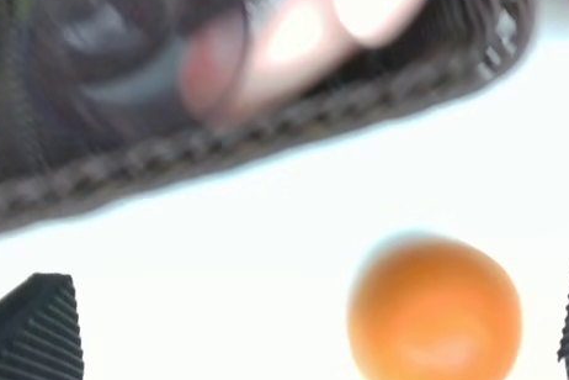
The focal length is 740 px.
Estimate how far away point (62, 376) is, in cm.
11.0
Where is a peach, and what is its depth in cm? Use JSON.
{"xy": [435, 312], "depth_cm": 25.2}
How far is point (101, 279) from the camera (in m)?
0.295
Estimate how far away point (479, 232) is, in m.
0.300
